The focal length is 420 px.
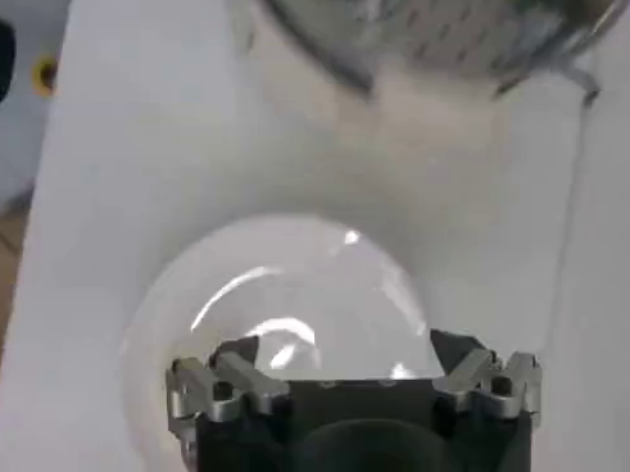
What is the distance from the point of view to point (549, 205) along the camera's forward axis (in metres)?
0.514

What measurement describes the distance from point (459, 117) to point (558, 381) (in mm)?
407

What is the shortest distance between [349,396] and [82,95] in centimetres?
39.9

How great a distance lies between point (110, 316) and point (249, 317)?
13.0 cm

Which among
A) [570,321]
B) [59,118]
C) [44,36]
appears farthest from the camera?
[44,36]

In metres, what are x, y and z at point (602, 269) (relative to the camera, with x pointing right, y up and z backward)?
(0.371, -0.044, -0.524)

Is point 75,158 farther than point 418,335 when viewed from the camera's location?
No

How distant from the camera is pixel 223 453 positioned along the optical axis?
113 millimetres

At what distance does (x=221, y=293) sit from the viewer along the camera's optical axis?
41.5cm

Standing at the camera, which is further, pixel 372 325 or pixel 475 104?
pixel 372 325

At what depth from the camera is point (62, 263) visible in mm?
392

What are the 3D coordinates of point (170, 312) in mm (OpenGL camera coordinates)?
(-137, -72, -397)

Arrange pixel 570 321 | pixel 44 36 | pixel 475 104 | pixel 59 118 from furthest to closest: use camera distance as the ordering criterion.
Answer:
pixel 44 36 > pixel 570 321 > pixel 59 118 > pixel 475 104

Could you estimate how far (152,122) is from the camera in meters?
0.412

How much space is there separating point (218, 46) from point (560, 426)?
1.944 feet

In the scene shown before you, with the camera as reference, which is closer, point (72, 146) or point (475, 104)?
point (475, 104)

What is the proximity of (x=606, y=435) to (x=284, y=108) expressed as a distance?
1.880 ft

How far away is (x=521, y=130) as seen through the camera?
0.505 m

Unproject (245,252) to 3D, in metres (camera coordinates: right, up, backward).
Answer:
(-0.067, -0.016, -0.412)

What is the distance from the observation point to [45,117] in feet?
2.751

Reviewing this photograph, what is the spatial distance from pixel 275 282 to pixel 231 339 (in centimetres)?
7.1

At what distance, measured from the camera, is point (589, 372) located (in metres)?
0.518

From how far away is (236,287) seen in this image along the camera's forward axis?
1.376 feet
